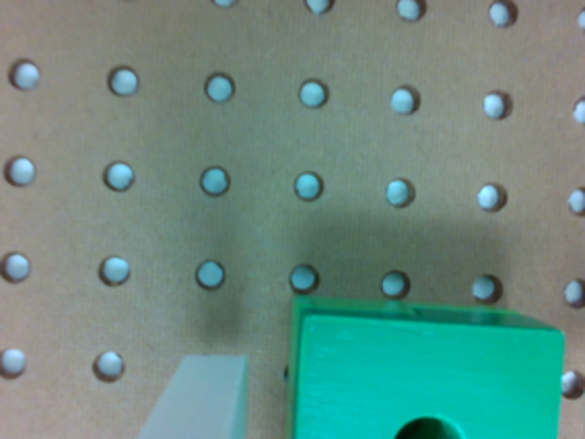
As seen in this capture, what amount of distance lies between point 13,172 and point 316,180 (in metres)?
0.080

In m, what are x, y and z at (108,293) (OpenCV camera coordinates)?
(-0.049, 0.020, 0.167)

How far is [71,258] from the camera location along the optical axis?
0.166 metres

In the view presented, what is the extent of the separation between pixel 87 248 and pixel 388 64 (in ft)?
0.309

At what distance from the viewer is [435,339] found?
0.465 ft

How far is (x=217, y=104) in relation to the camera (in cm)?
16.8

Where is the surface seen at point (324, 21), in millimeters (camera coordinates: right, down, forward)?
(9, -53, 170)

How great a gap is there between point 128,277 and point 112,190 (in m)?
0.023

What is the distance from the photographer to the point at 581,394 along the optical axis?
0.587 feet

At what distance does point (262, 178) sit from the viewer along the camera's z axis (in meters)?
0.169

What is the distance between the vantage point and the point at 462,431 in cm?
14.2

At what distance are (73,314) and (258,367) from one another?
51 mm

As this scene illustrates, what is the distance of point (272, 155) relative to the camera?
169 millimetres

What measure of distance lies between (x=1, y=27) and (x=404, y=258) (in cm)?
12.3

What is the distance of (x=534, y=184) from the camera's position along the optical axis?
17.5 centimetres

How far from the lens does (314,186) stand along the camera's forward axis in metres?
0.173

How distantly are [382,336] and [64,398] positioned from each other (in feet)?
0.282

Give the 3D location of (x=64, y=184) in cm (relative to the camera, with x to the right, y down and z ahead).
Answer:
(-6.0, -0.9, 16.5)
